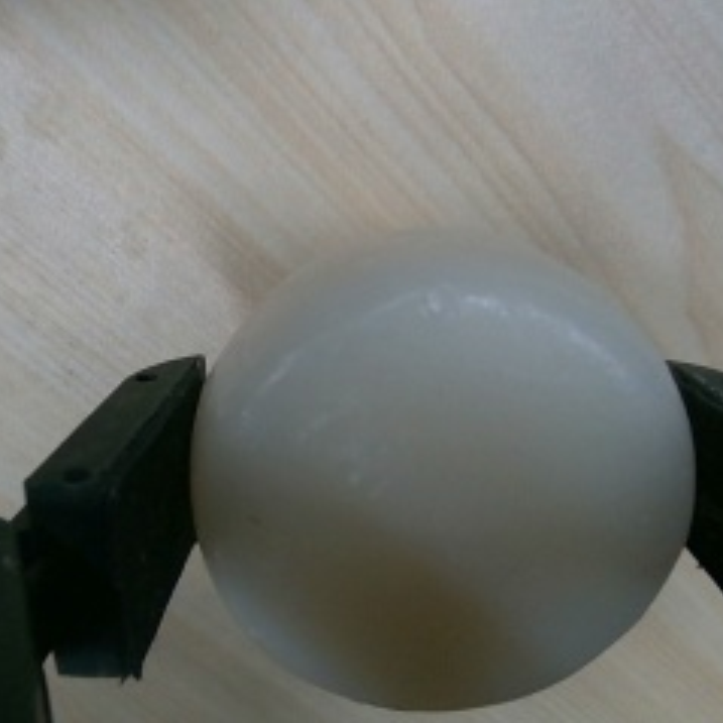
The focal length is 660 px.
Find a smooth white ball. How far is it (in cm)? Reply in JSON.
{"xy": [443, 467], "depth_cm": 7.6}
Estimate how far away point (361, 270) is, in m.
0.076
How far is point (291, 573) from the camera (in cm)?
8.1
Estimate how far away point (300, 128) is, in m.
0.121
